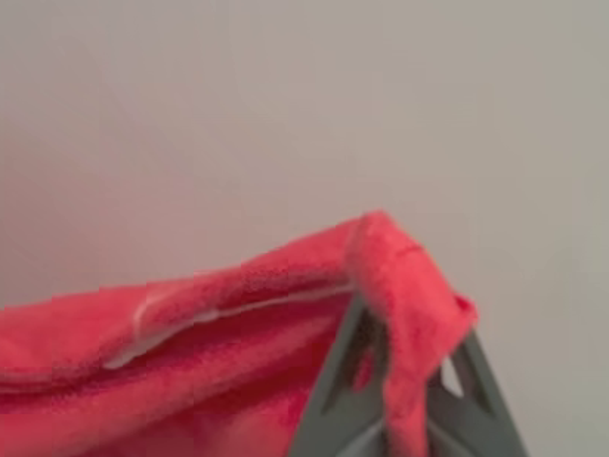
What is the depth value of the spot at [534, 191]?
25.9 cm
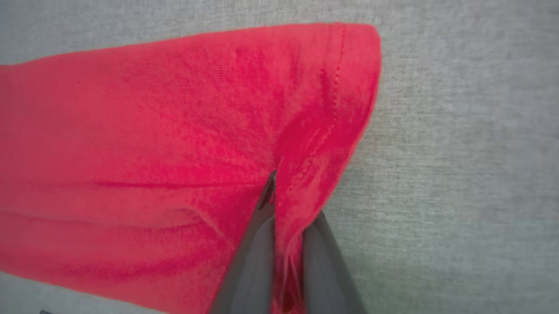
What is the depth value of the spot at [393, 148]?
9.0 cm
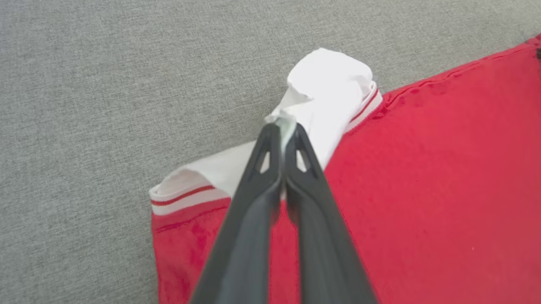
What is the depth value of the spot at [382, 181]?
21.8 cm
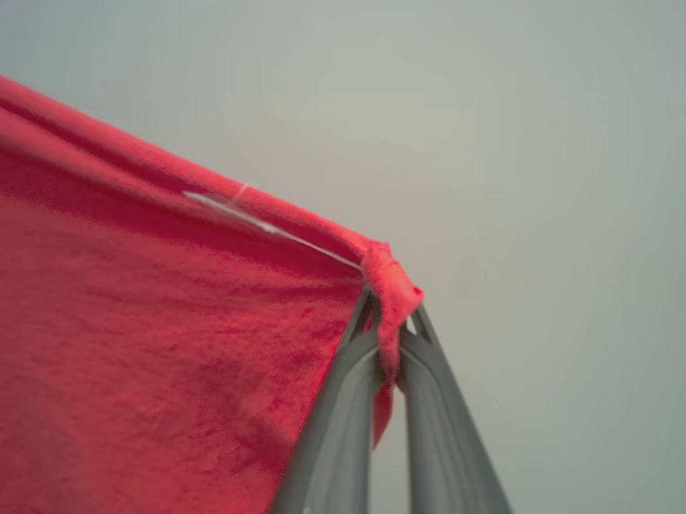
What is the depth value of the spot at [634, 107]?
30.7 cm
